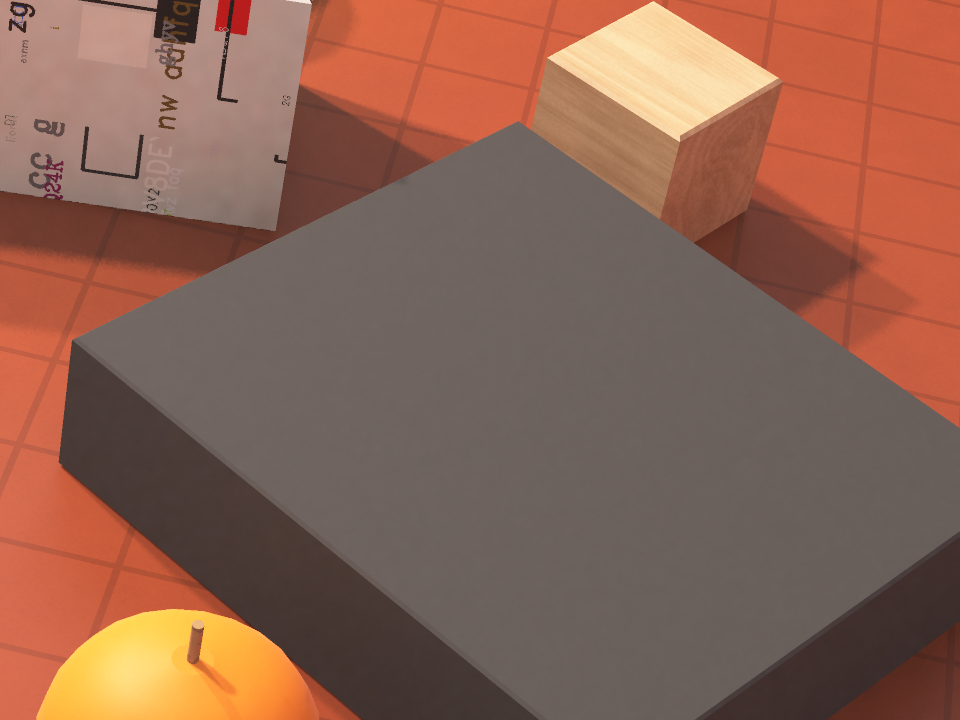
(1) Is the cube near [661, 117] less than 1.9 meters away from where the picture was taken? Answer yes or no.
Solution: yes
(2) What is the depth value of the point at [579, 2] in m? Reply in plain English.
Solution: Looks like 0.932 meters.
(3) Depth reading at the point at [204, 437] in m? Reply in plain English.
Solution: The point at [204, 437] sits about 0.694 meters away.
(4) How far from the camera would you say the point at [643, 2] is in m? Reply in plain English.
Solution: Maybe 0.938 meters.
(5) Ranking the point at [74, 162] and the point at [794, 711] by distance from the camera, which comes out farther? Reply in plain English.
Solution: That would be the point at [74, 162].
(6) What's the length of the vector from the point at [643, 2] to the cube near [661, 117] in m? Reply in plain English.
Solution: They're about 0.135 meters apart.
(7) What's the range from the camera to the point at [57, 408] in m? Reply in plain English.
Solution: Approximately 0.753 meters.
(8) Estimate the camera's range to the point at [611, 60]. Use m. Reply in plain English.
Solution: Approximately 0.827 meters.
